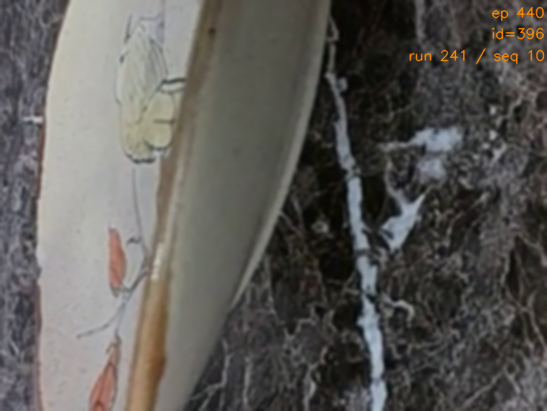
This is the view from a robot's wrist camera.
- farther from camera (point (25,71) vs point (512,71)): point (25,71)
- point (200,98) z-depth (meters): 0.065
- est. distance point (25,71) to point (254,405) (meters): 0.206
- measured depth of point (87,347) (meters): 0.154
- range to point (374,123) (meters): 0.204
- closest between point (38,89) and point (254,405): point (254,405)
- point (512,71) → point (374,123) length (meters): 0.049
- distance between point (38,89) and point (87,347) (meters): 0.192
